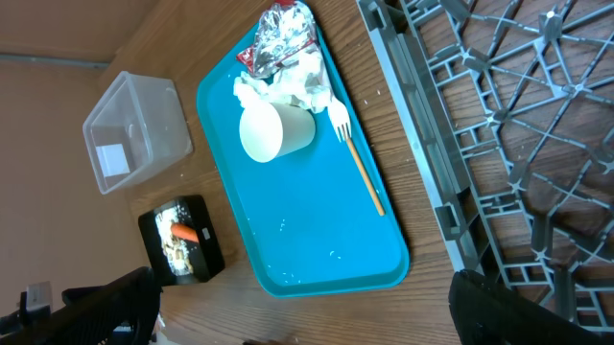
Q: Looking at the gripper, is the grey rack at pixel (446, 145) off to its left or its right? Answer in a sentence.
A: The grey rack at pixel (446, 145) is positioned to the gripper's right.
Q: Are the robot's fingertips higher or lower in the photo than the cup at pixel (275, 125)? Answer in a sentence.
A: In the photo, the robot's fingertips appear lower than the cup at pixel (275, 125).
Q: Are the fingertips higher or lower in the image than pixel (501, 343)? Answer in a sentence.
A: In the image, the fingertips appear higher than pixel (501, 343).
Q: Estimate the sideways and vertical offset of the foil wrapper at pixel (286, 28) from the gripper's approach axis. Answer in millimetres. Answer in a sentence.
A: To center the foil wrapper at pixel (286, 28) on the tool axis, the gripper moves 26 mm to the left and 73 mm up.
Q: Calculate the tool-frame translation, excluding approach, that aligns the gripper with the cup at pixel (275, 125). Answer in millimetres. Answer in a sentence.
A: To center the cup at pixel (275, 125) on the tool axis, the gripper moves 36 mm to the left and 32 mm down.
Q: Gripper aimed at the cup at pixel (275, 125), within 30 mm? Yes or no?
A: no
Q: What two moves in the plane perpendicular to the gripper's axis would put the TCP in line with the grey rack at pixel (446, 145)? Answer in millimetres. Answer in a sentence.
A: To line the gripper up with the grey rack at pixel (446, 145) in its own frame, it should move 134 mm to the right and 29 mm down.
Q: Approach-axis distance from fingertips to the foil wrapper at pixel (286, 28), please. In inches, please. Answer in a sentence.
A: For the fingertips to be even with the foil wrapper at pixel (286, 28), the arm must advance 14.5 in.
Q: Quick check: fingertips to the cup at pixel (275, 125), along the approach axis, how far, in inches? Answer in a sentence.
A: Along the gripper's pointing direction, the cup at pixel (275, 125) lies ahead of the fingertips by 11.3 in.
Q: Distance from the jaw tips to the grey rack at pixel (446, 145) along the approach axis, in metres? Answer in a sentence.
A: The forward distance from the fingertips along the approach axis to the grey rack at pixel (446, 145) is 0.207 m.
